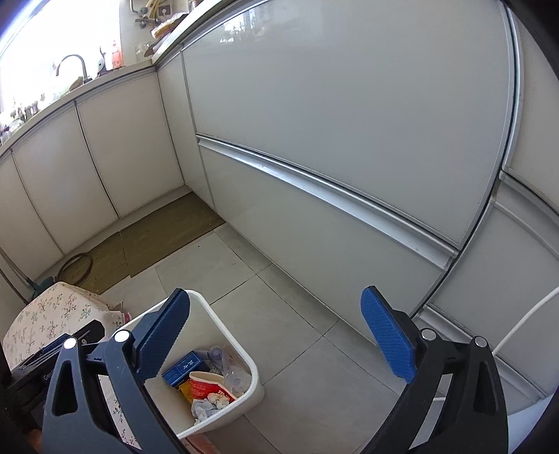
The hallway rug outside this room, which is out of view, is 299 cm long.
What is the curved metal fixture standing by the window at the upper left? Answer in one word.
Faucet

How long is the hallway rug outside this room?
The hallway rug is 299 cm long.

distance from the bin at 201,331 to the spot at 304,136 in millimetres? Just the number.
427

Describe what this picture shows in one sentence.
A gripper with two black fingers is held over a kitchen's grey tiled floor, near an open white container of discarded packaging, with pale glossy cabinets along the walls.

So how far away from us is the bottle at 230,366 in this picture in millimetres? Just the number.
406

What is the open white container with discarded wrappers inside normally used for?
It is normally used for holding rubbish until it is thrown out.

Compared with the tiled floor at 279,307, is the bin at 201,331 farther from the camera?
No

